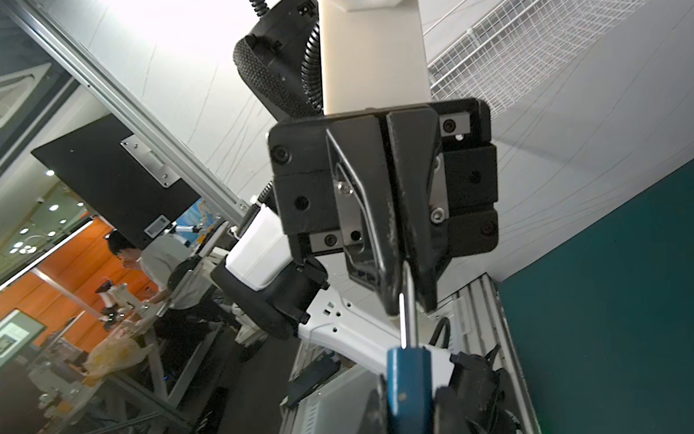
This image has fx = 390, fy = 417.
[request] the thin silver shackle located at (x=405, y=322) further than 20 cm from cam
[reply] no
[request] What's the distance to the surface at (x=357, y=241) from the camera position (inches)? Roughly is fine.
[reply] 7 in
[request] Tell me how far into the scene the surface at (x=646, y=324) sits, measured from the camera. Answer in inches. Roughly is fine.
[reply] 19 in
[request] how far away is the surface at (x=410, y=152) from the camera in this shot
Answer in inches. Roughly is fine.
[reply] 5 in
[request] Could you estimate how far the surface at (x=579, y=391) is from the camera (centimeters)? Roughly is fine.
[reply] 49 cm
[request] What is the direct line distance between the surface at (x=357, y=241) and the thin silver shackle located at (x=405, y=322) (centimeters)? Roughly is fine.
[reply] 8 cm
